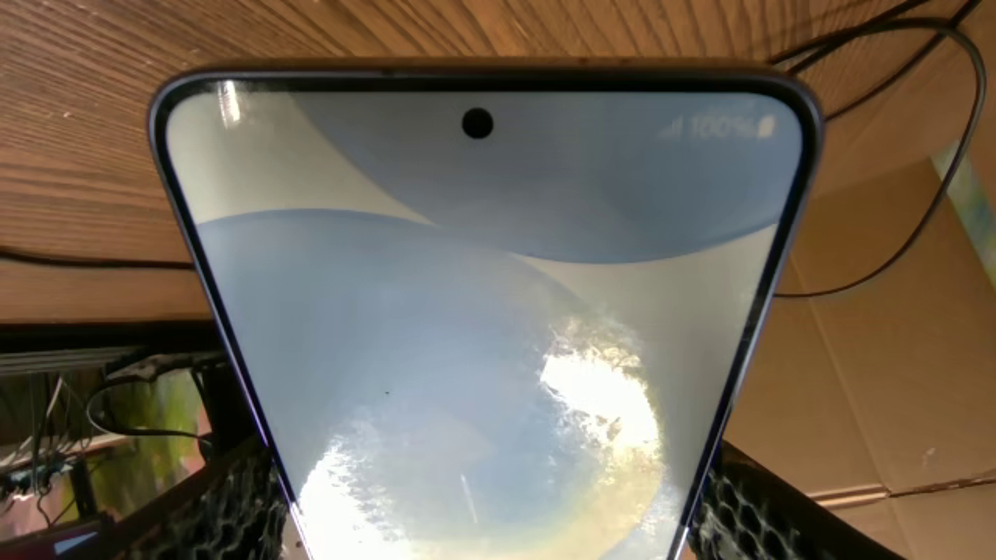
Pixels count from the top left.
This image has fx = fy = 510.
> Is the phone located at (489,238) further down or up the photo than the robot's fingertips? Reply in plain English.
In the photo, the phone located at (489,238) appears further up.
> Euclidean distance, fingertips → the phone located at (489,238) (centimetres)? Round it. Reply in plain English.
The straight-line distance between the gripper tips and the phone is 5 cm.
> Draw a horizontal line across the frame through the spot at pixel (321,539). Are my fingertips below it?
No.
